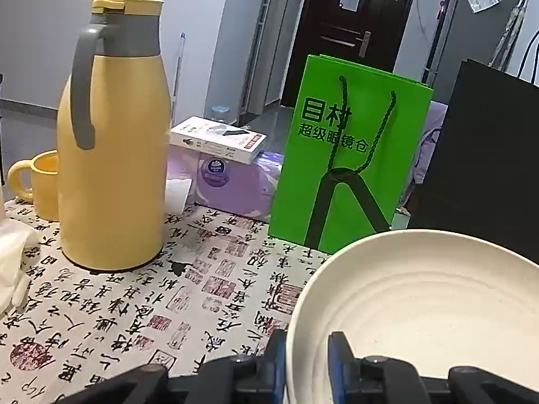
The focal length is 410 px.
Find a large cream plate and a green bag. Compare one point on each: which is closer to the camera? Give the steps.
Large cream plate: pixel (438, 301), depth ≈ 21.6 cm
Green bag: pixel (359, 118), depth ≈ 54.1 cm
Comparison: 21.6 < 54.1
Closer to the camera: large cream plate
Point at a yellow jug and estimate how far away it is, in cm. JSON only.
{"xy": [115, 108], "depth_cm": 37.8}
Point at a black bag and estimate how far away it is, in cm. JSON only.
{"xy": [523, 168], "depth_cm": 50.6}
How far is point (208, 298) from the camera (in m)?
0.479
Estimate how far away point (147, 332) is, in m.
0.405
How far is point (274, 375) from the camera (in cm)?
10.4
